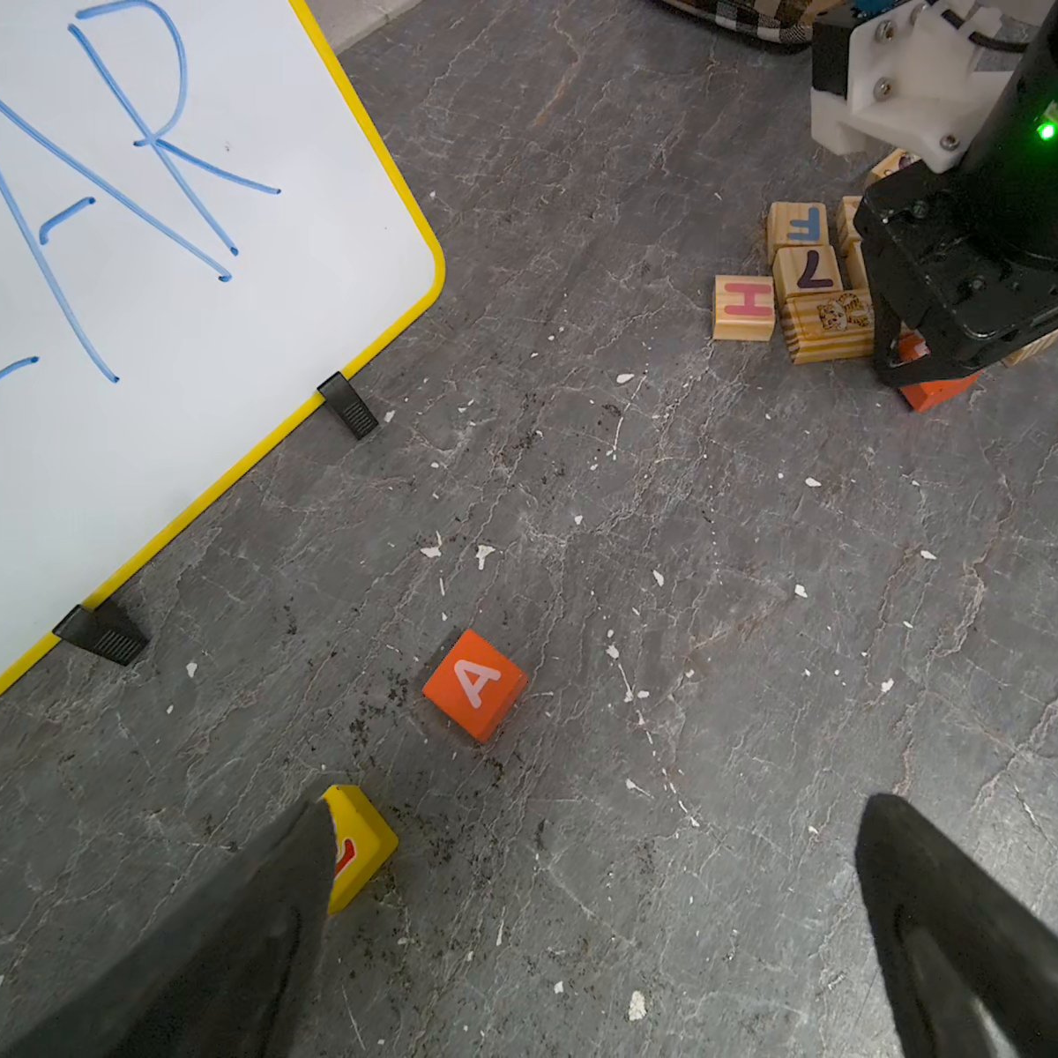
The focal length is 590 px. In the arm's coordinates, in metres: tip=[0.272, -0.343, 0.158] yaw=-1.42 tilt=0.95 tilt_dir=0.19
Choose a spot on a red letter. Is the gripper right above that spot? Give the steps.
Red letter: at (360, 838)
Where the gripper would land: (619, 835)
Gap right in the image ~ -0.092 m
Gap up in the image ~ 0.000 m
Image right, in the arm's axes = (cos(yaw), sin(yaw)) = (cos(-1.42), sin(-1.42)) = (0.150, -0.989)
Image up, in the arm's axes = (-sin(yaw), cos(yaw)) = (0.989, 0.150)
Move = gap right * image right + gap up * image up = -0.092 * (0.150, -0.989) + 0.000 * (0.989, 0.150) = (-0.014, 0.091) m
Goal = tip + move = (0.272, -0.343) + (-0.014, 0.091) = (0.258, -0.252) m
Distance to move = sqrt((-0.014)**2 + 0.091**2) = 0.092 m
Lined up (within 0.02 m)? 0.092 >= 0.02, so no
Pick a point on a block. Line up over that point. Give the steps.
Block: at (473, 683)
Where the gripper would land: (619, 835)
Gap right in the image ~ -0.056 m
Gap up in the image ~ 0.051 m
Image right, in the arm's axes = (cos(yaw), sin(yaw)) = (cos(-1.42), sin(-1.42)) = (0.150, -0.989)
Image up, in the arm's axes = (-sin(yaw), cos(yaw)) = (0.989, 0.150)
Move = gap right * image right + gap up * image up = -0.056 * (0.150, -0.989) + 0.051 * (0.989, 0.150) = (0.042, 0.063) m
Goal = tip + move = (0.272, -0.343) + (0.042, 0.063) = (0.314, -0.280) m
Distance to move = sqrt(0.042**2 + 0.063**2) = 0.076 m
Already lined up (within 0.02 m)? 0.076 >= 0.02, so no
